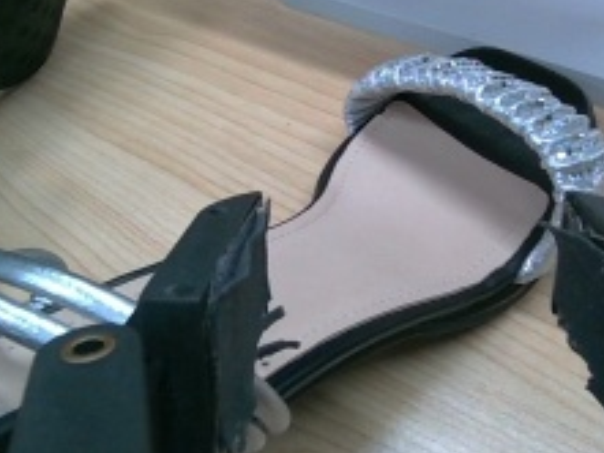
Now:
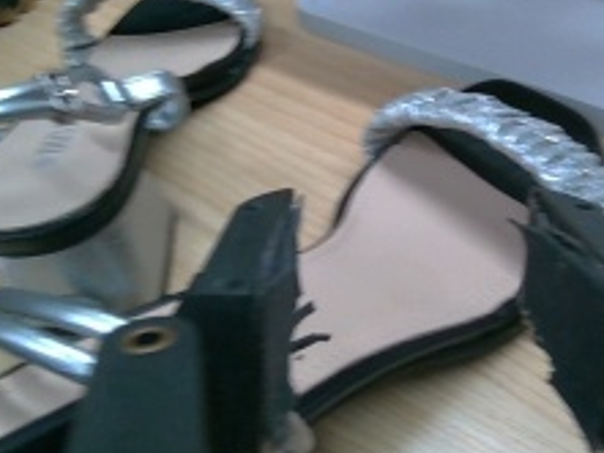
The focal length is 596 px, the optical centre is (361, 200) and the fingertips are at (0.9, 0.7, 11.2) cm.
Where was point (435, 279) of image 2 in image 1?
[421, 249]
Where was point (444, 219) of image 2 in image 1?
[429, 188]
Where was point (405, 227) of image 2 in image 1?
[389, 197]
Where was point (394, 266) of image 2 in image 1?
[377, 236]
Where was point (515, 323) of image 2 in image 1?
[505, 294]
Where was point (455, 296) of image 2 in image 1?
[442, 266]
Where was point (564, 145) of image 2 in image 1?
[552, 107]
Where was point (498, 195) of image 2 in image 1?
[486, 163]
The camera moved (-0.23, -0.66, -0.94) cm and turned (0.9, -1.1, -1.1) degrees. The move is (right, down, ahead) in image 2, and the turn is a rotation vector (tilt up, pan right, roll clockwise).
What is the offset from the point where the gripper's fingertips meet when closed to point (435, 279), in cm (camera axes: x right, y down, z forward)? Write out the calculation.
Same point in image 1: (421, 249)
Lens distortion: small
Without the rotation = (421, 249) rotated by (-0.9, 1.1, 1.1) degrees = (432, 260)
Disparity in y = 260 - 279 = -19 px
Pixels from centre = 260 - 200 = 60 px
Depth = (focal length * move down - pixels from centre * move ahead) / disparity = (596 * (-0.66) - 60 * (-0.94)) / (-19) = (-393.36 - (-56.4)) / (-19) = -336.96 / (-19) = 17.7 cm
Right of the camera = (x - centre x) * depth / focal length = (435 - 361) * 17.7 / 596 = 2.2 cm
Down from the camera = (y - centre y) * depth / focal length = (279 - 200) * 17.7 / 596 = 2.3 cm
From the fingertips = (right, down, depth) - fingertips = (2.2, 2.3, 17.7) - (0.9, 0.7, 11.2) = (1.3, 1.6, 6.5) cm
Would closing now pinch that exact spot? no
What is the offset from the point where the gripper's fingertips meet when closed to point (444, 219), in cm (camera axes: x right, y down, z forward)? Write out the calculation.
Same point in image 1: (429, 188)
Lens distortion: small
Without the rotation = (429, 188) rotated by (-0.9, 1.1, 1.1) degrees = (441, 199)
Disparity in y = 199 - 219 = -20 px
Pixels from centre = 199 - 200 = -1 px
Depth = (focal length * move down - pixels from centre * move ahead) / disparity = (596 * (-0.66) - (-1) * (-0.94)) / (-20) = (-393.36 - 0.94) / (-20) = -394.3 / (-20) = 19.7 cm
Right of the camera = (x - centre x) * depth / focal length = (444 - 361) * 19.7 / 596 = 2.7 cm
Down from the camera = (y - centre y) * depth / focal length = (219 - 200) * 19.7 / 596 = 0.6 cm
From the fingertips = (right, down, depth) - fingertips = (2.7, 0.6, 19.7) - (0.9, 0.7, 11.2) = (1.8, -0.1, 8.5) cm
Would closing now pinch that exact spot? no
